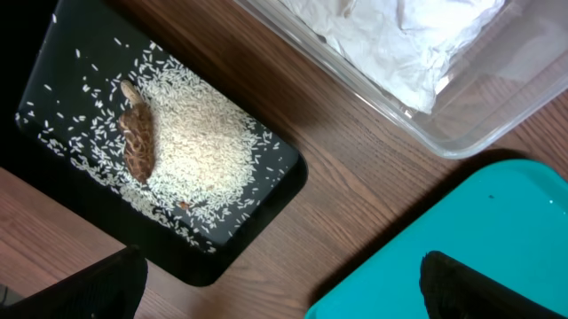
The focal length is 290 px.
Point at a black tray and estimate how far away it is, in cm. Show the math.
Location: (61, 61)
Opposite edges: (32, 69), (254, 238)
Size in pixels = sqrt((254 - 32)^2 + (238 - 69)^2) = 279 px
Physical size ≈ 26.3 cm
Distance from the camera = focal length * physical size / size in pixels = 290 * 26.3 / 279 = 27.3 cm
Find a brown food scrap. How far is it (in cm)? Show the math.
Location: (138, 137)
Opposite edges: (130, 82), (145, 182)
Size in pixels = sqrt((145 - 130)^2 + (182 - 82)^2) = 101 px
Physical size ≈ 9.3 cm
Distance from the camera = focal length * physical size / size in pixels = 290 * 9.3 / 101 = 26.7 cm
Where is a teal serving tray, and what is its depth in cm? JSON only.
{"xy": [480, 231], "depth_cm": 28.3}
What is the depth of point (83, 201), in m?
0.286
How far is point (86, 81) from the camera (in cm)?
26.4
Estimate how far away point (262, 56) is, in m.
0.245
